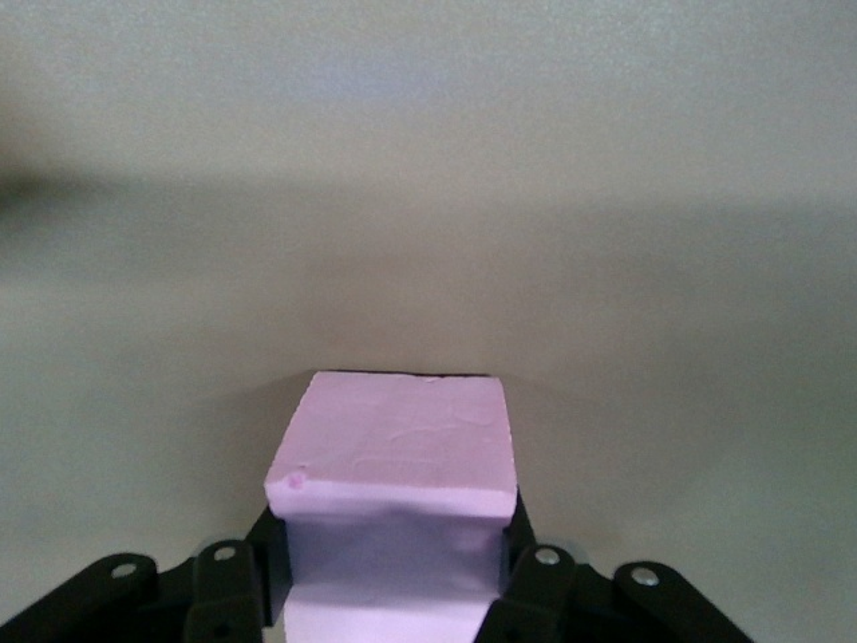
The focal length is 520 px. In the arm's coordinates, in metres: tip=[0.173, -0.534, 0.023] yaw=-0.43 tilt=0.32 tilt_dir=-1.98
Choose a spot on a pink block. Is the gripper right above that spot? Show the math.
Pink block: at (391, 482)
Going straight down, the gripper lands at: (400, 523)
Gap right in the image: about 0.001 m
Gap up in the image: about 0.040 m
Image right, in the arm's axes = (cos(yaw), sin(yaw)) = (cos(-0.43), sin(-0.43)) = (0.909, -0.417)
Image up, in the arm's axes = (-sin(yaw), cos(yaw)) = (0.417, 0.909)
Move = gap right * image right + gap up * image up = 0.001 * (0.909, -0.417) + 0.040 * (0.417, 0.909) = (0.018, 0.036) m
Target = tip + move = (0.173, -0.534) + (0.018, 0.036) = (0.191, -0.498) m
Distance to move = sqrt(0.018^2 + 0.036^2) = 0.040 m
Lined up (within 0.02 m)? 0.040 >= 0.02, so no
